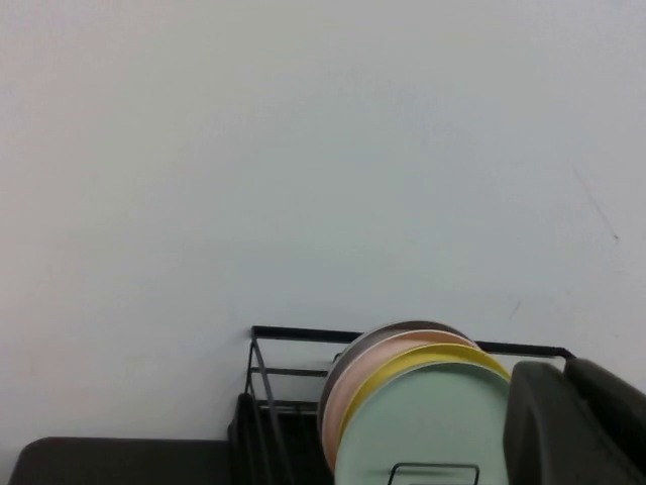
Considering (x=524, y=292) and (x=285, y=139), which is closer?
(x=285, y=139)

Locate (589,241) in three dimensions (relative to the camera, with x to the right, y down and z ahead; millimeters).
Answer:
(350, -11, 795)

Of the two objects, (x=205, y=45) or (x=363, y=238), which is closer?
(x=205, y=45)

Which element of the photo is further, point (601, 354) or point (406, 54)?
point (601, 354)

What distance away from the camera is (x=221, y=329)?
0.733m

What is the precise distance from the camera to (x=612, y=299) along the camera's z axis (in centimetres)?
83.3

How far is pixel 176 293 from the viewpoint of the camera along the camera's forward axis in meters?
0.704

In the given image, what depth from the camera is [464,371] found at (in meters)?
0.575

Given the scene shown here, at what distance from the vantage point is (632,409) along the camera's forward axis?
91 mm

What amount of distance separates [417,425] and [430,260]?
23.9 centimetres

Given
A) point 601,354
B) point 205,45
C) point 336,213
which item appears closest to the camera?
point 205,45

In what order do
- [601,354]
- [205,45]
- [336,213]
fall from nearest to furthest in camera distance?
[205,45], [336,213], [601,354]

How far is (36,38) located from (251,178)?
24.7 cm

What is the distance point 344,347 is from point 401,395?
0.215 metres

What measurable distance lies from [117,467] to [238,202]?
31.7 cm

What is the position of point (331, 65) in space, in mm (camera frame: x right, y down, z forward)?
(13, -198, 653)

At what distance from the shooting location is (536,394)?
9.7 cm

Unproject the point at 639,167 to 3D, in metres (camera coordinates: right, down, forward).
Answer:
(0.399, -0.104, 0.767)

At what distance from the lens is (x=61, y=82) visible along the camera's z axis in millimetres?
605

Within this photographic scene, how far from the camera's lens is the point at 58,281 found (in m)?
0.671

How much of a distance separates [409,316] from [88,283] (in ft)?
1.271

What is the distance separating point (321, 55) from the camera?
25.49 inches

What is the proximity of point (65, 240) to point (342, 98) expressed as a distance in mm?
336
